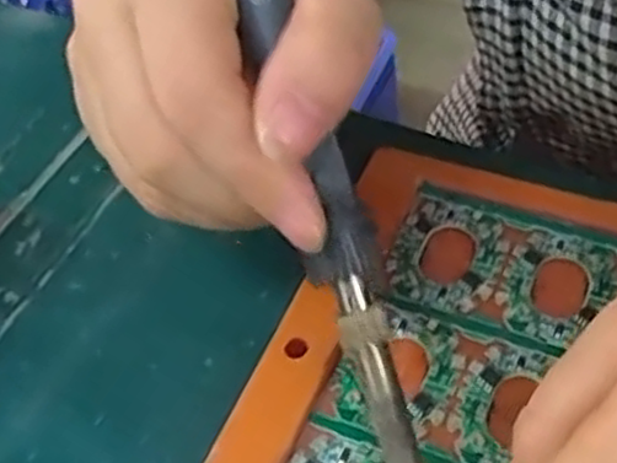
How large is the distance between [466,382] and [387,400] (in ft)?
0.12

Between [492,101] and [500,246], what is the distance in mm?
70

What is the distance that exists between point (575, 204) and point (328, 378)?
0.09 m

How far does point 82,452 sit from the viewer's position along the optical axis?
247 millimetres

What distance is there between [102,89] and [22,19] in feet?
0.58

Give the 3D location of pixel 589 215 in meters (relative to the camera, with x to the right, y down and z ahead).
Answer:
(0.085, -0.005, 0.250)

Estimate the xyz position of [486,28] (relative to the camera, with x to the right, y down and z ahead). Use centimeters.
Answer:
(5.8, -6.6, 26.9)

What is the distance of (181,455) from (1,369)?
0.205 feet

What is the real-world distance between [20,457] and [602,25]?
197mm

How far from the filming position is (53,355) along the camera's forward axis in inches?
10.47

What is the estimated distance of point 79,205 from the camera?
299 millimetres

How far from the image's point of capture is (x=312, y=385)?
9.12 inches

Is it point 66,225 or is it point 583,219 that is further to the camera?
point 66,225

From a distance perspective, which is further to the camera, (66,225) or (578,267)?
(66,225)

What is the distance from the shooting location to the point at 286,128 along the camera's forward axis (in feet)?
0.59

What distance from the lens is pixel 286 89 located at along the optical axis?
0.595ft

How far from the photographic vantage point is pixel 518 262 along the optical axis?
0.806 feet

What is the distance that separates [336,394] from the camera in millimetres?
234

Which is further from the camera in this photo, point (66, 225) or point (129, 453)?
point (66, 225)

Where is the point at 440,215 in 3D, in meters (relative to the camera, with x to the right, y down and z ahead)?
(0.041, -0.005, 0.260)

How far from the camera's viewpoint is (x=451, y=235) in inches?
10.00
